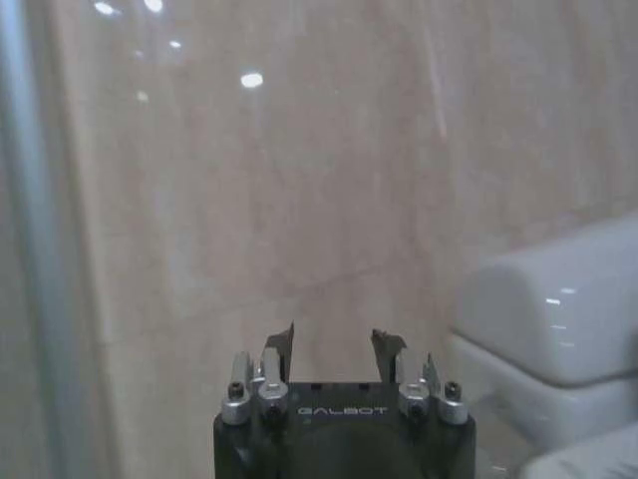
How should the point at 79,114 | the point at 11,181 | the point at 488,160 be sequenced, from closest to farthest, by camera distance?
the point at 11,181 < the point at 79,114 < the point at 488,160

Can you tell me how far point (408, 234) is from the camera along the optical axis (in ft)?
1.14

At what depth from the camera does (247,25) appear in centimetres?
35.7

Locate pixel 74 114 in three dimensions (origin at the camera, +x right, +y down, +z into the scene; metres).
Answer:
(-0.249, -0.096, 0.322)

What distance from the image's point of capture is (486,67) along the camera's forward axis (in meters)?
0.38

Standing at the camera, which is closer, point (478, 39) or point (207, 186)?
point (207, 186)

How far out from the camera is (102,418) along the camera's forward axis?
0.29 metres

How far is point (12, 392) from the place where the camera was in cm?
25.9

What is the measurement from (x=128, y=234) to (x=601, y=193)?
1.704 feet

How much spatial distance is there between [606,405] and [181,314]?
34.1cm

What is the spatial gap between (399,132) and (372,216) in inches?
3.19

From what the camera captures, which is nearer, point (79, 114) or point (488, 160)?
point (79, 114)

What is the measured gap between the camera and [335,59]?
1.195ft

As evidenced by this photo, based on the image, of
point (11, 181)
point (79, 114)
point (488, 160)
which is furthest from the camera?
point (488, 160)

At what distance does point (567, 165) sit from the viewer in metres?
0.37

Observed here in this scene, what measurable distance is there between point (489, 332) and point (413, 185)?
140mm

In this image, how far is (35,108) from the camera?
0.31m

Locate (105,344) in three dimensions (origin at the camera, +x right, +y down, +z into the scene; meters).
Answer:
(-0.201, 0.072, 0.298)

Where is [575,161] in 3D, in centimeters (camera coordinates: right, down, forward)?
(29.9, -7.0, 37.3)

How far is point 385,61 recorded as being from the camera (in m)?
0.37

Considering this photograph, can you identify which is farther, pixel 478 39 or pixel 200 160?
pixel 478 39

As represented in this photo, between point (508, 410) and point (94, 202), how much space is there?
1.317 feet

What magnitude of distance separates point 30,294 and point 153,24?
9.12 inches
